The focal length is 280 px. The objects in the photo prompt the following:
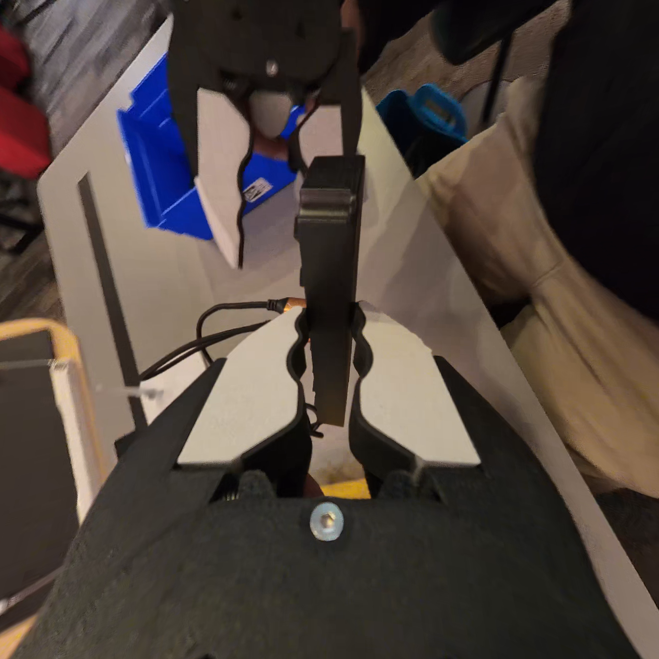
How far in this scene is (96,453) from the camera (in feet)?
1.03

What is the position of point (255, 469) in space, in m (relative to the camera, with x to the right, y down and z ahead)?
(-0.017, 0.033, 0.065)

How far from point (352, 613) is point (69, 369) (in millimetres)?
414

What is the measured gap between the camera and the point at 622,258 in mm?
228

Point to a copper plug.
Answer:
[289,304]

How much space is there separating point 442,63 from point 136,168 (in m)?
1.16

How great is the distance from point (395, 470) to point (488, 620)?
0.094 ft

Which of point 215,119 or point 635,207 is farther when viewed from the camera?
point 635,207

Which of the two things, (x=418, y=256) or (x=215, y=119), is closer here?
(x=215, y=119)

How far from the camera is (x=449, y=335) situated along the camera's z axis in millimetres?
324

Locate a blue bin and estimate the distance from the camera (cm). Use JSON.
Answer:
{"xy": [160, 153], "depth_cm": 46.0}

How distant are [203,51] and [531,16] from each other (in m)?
0.32

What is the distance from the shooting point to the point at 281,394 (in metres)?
0.08

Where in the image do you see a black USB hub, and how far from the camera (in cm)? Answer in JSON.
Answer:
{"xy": [330, 249], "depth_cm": 9.9}

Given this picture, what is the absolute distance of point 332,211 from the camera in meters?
0.09

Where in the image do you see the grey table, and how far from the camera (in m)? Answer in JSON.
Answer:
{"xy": [410, 249], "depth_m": 0.345}

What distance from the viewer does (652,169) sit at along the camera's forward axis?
179 millimetres

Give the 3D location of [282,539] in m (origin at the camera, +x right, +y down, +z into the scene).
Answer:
(-0.008, 0.035, 0.047)

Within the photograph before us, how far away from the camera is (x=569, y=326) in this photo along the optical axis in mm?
290

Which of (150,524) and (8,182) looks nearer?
(150,524)

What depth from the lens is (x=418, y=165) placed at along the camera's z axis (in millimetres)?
813
